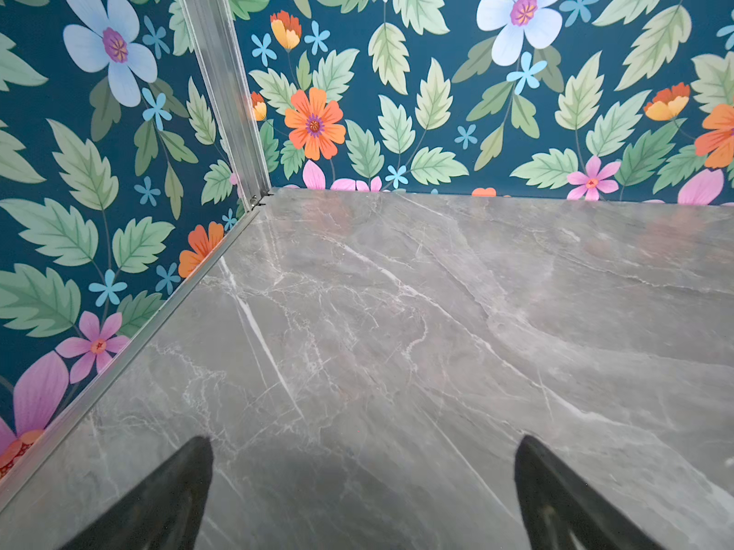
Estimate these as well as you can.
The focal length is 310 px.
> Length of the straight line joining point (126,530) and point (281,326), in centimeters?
roughly 20.0 centimeters
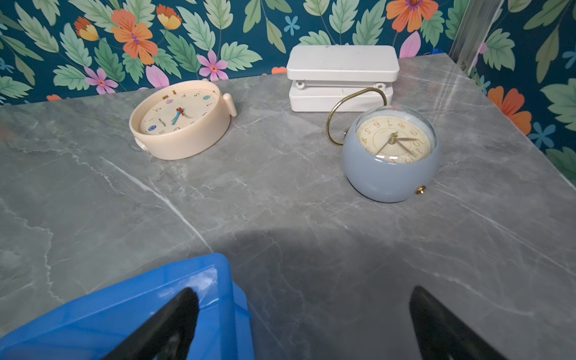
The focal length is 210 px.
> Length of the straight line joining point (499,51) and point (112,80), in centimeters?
roughly 69.5 centimeters
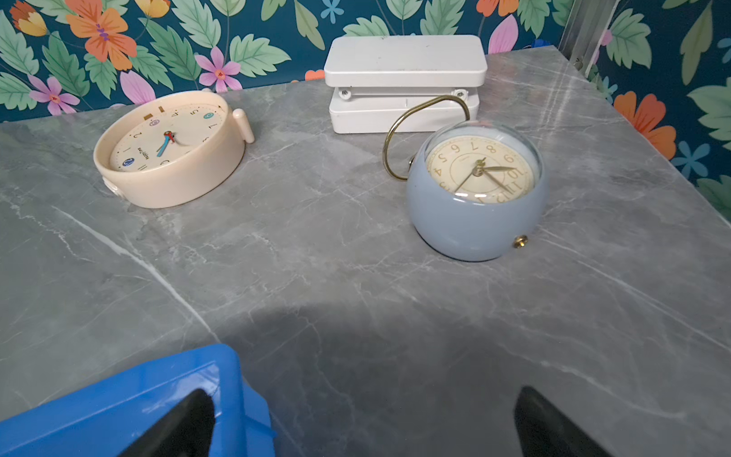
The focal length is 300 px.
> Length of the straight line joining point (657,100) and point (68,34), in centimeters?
roughly 66.4 centimeters
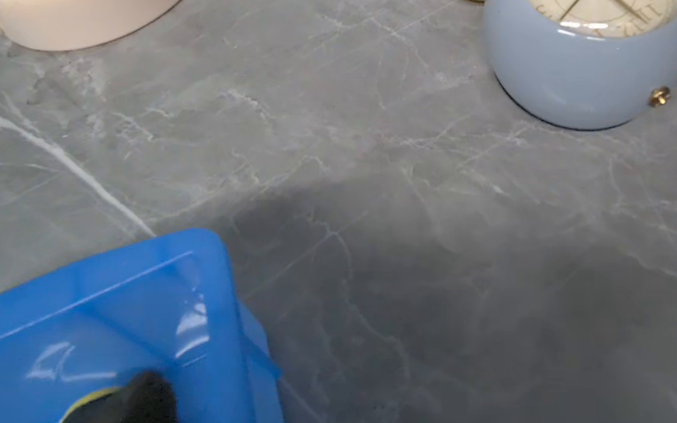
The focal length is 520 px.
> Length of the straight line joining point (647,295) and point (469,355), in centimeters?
roughly 6.5 centimeters
